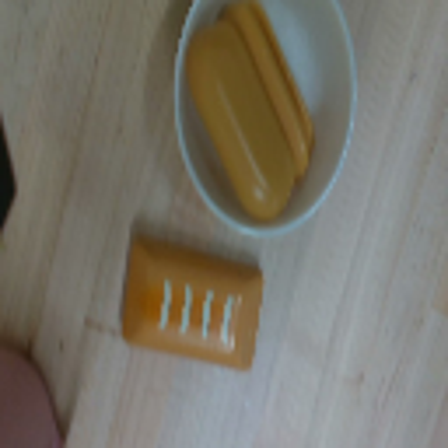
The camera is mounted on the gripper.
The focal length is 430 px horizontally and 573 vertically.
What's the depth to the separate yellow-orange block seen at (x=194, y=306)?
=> Looks like 29.0 cm.
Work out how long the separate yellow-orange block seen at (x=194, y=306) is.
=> Estimated 9.0 cm.
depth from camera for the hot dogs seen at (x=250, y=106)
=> About 26.7 cm from the camera.
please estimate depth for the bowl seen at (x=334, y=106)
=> That's 29.5 cm.
